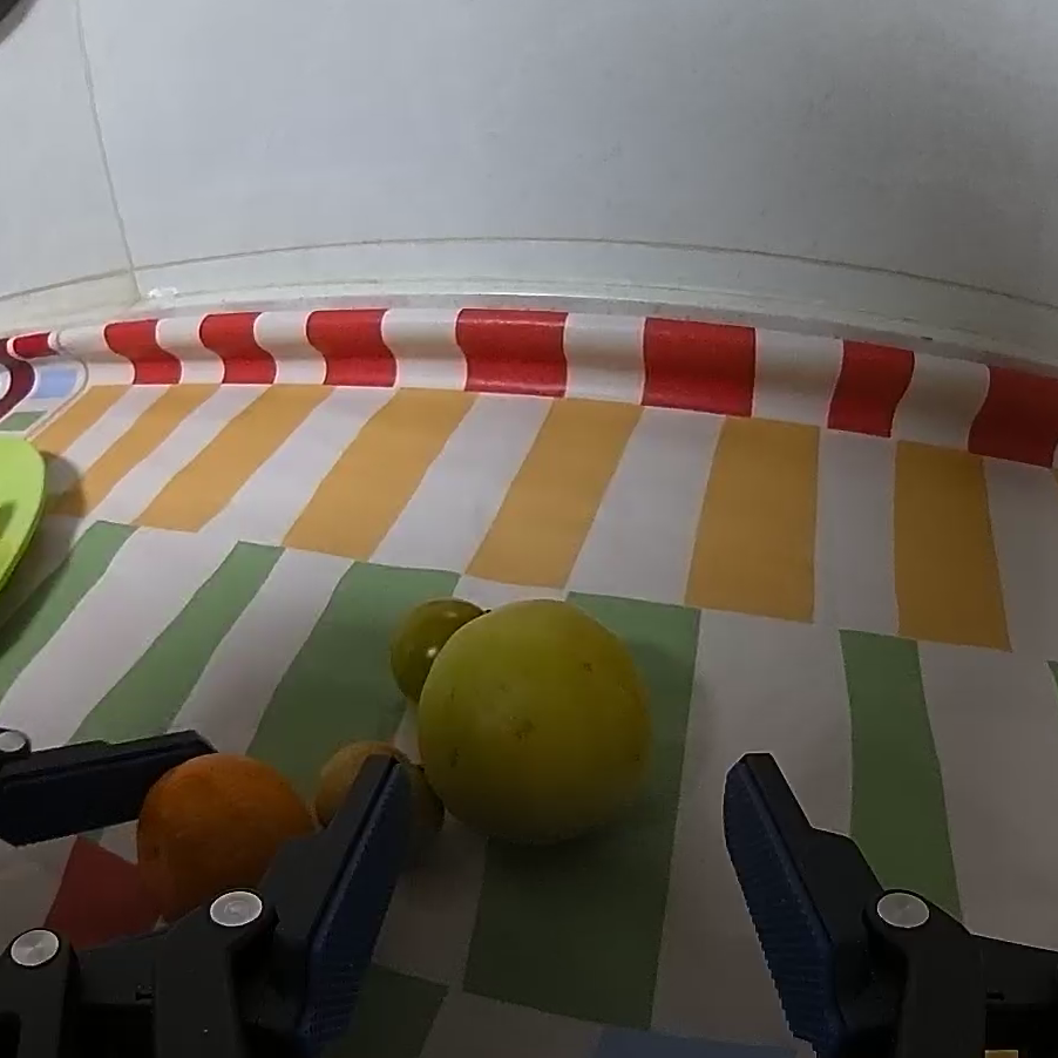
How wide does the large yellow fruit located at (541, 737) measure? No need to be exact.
45 mm.

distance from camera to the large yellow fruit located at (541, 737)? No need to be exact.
124 mm.

